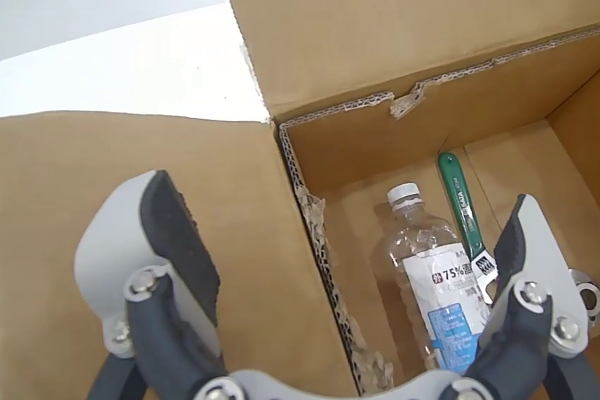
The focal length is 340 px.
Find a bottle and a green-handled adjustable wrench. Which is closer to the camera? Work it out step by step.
Bottle: at (442, 297), depth ~ 25.5 cm
Green-handled adjustable wrench: at (452, 174), depth ~ 34.7 cm
Depths: 25.5 < 34.7
Answer: bottle
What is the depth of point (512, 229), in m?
0.102
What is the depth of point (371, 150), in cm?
28.4
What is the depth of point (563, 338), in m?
0.075
